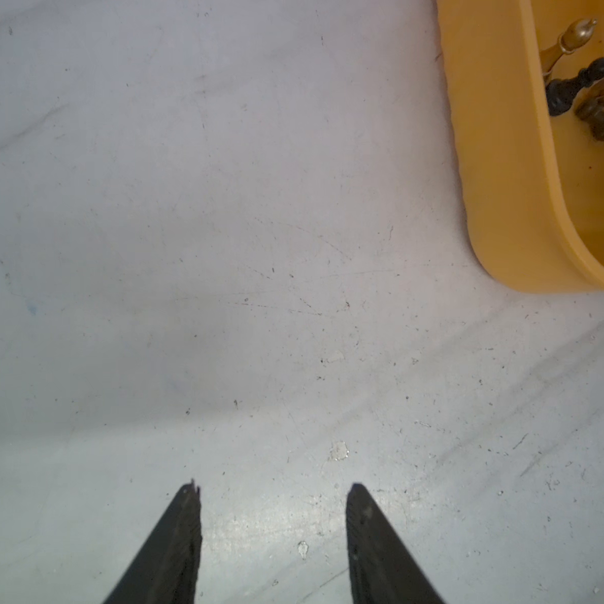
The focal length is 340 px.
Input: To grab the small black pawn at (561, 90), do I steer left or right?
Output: Right
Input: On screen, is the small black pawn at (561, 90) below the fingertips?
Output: No
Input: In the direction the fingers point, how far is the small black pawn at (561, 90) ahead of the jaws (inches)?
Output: About 7 inches
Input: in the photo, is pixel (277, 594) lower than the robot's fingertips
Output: Yes
